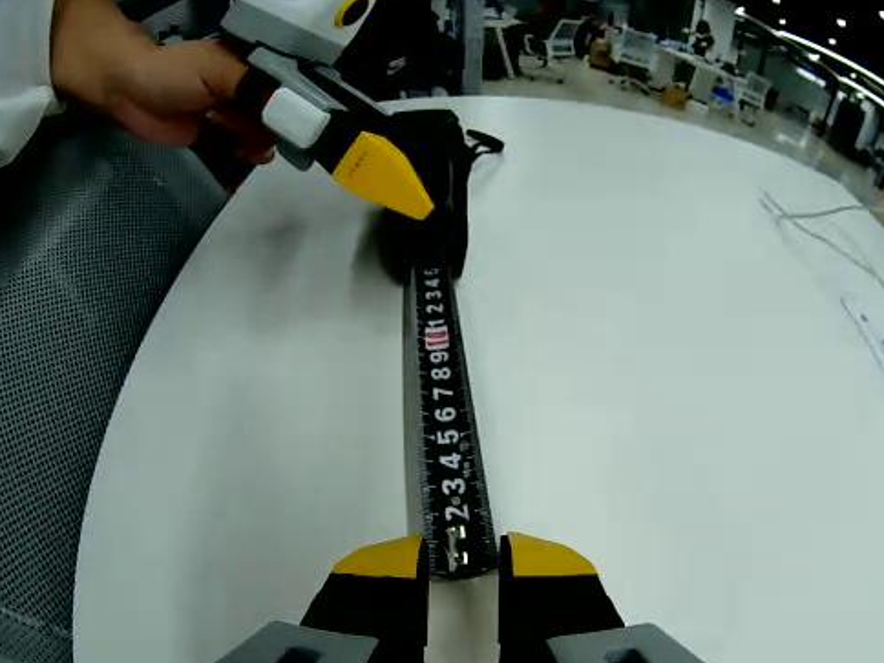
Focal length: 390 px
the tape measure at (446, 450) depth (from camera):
13 cm
